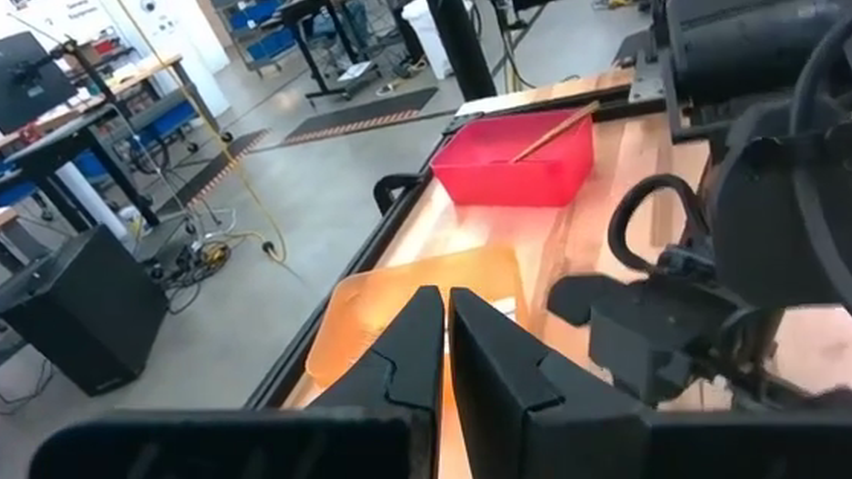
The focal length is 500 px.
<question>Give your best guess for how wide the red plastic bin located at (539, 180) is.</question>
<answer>That'd be about 201 mm.</answer>
